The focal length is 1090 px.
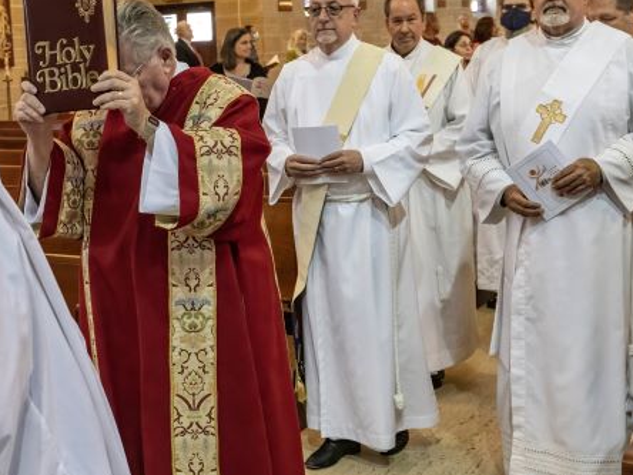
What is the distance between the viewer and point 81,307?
294cm

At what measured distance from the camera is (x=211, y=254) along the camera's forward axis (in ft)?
9.23

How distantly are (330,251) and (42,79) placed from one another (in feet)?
6.69

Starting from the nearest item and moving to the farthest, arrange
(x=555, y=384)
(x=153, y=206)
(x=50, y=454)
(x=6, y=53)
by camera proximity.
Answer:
(x=50, y=454) → (x=153, y=206) → (x=555, y=384) → (x=6, y=53)

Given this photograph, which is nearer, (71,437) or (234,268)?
(71,437)

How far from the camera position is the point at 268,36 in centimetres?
1481

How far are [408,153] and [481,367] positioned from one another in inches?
76.1

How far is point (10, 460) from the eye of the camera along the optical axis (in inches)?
67.5

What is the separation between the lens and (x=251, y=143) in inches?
109

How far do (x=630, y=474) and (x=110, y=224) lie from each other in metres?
1.39

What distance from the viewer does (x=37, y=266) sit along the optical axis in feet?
5.93

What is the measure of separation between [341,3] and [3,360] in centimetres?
285

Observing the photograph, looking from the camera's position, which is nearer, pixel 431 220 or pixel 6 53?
pixel 431 220

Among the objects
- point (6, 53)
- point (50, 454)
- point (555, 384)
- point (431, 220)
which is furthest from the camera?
point (6, 53)

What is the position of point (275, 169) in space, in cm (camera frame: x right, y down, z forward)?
(-17, -28, 440)

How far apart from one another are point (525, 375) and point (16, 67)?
33.9ft

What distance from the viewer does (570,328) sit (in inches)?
154

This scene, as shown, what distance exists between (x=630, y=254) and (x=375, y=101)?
1115 millimetres

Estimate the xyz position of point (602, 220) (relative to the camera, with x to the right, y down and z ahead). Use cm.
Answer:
(96, -6, 388)

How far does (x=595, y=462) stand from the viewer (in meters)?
3.92

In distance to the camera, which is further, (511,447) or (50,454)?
(511,447)

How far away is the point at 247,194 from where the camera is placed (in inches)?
111

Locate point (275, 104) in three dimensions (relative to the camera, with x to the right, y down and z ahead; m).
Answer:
(-0.17, -0.56, 4.58)
